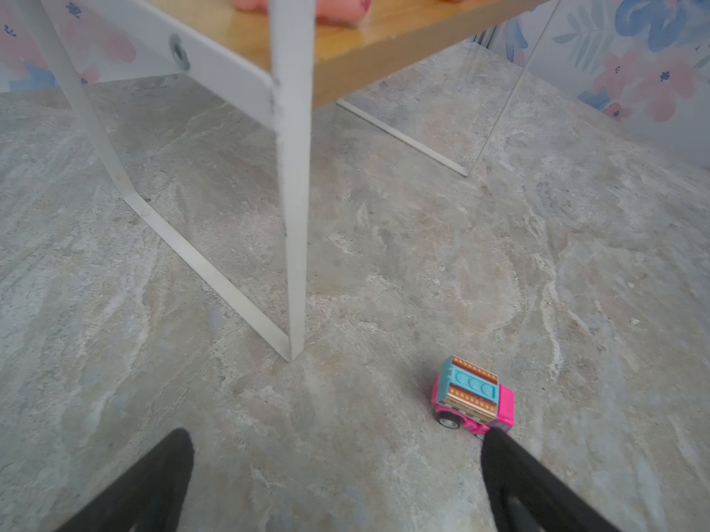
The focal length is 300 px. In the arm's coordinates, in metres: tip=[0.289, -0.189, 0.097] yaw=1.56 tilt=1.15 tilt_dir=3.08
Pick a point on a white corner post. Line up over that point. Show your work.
White corner post: at (292, 60)
Spot straight below the gripper: (319, 480)
Offset right in the image ≈ -0.017 m
Offset up in the image ≈ 0.056 m
Image right, in the arm's axes = (cos(yaw), sin(yaw)) = (cos(1.56), sin(1.56)) = (0.011, 1.000)
Image up, in the arm's axes = (-sin(yaw), cos(yaw)) = (-1.000, 0.011)
Move = offset right × image right + offset up × image up = -0.017 × (0.011, 1.000) + 0.056 × (-1.000, 0.011) = (-0.056, -0.016) m
New position = tip + move = (0.289, -0.189) + (-0.056, -0.016) = (0.233, -0.205) m
Distance to move = √((-0.056)² + (-0.016)²) = 0.058 m
Lined up before the move (within 0.02 m)? 0.058 ≥ 0.02, so no
